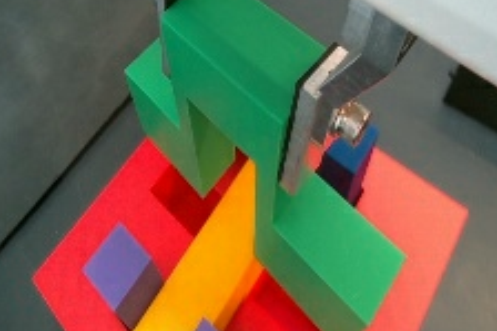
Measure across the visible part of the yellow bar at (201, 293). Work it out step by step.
Physical size ≈ 4.4 cm
Opposite edges: (171, 274), (234, 313)
Size in pixels = √((234 − 171)² + (313 − 274)²) = 74 px
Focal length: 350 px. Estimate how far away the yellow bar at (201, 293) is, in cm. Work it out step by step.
Depth = focal length × physical size ÷ size in pixels = 350 × 4.4 ÷ 74 = 20.8 cm
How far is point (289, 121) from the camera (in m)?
0.124
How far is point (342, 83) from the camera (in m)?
0.102
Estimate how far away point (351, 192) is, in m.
0.221
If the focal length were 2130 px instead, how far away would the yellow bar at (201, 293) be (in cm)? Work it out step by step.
Depth = focal length × physical size ÷ size in pixels = 2130 × 4.4 ÷ 74 = 126.6 cm
